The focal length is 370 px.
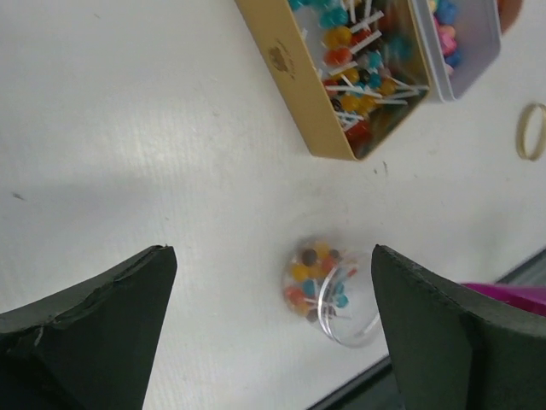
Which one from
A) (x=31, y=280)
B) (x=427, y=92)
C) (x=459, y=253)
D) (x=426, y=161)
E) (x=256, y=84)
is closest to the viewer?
(x=31, y=280)

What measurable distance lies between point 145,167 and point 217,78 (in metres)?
0.08

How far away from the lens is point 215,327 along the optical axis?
300 millimetres

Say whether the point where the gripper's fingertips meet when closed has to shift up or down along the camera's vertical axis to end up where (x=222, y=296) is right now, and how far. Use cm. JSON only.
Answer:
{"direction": "down", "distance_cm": 5.4}

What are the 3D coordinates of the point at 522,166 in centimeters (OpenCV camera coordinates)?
(39.3, -6.0, 57.5)

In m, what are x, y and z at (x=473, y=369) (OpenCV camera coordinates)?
(0.039, 0.032, 0.071)

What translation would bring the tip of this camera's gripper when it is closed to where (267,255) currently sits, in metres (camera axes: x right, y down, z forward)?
(-0.004, 0.024, 0.169)

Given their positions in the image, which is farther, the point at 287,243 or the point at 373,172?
the point at 373,172

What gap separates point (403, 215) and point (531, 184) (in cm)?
34.0

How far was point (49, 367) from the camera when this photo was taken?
69mm

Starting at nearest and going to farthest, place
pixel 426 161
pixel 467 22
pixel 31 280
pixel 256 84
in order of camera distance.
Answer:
pixel 31 280 → pixel 256 84 → pixel 467 22 → pixel 426 161

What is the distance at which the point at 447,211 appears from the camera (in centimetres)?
47.2

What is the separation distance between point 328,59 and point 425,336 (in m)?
0.28

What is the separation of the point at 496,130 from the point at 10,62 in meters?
0.55

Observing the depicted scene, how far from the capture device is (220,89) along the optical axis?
26.8cm

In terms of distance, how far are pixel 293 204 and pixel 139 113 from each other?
0.15 m

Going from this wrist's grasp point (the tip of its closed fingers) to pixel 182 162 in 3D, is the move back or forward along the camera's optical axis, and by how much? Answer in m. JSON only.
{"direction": "forward", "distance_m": 0.112}

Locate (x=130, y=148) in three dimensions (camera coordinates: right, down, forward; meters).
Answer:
(-0.092, -0.037, 0.240)

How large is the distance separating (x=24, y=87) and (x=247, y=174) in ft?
0.50

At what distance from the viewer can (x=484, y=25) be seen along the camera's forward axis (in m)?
0.36

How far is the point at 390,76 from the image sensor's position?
13.54 inches

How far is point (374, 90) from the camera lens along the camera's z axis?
13.51 inches

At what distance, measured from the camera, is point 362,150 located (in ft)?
1.01

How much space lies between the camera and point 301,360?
364 mm

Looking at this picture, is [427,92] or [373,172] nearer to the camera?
[427,92]

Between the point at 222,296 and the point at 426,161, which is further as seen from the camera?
the point at 426,161

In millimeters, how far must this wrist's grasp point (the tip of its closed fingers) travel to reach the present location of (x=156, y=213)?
135
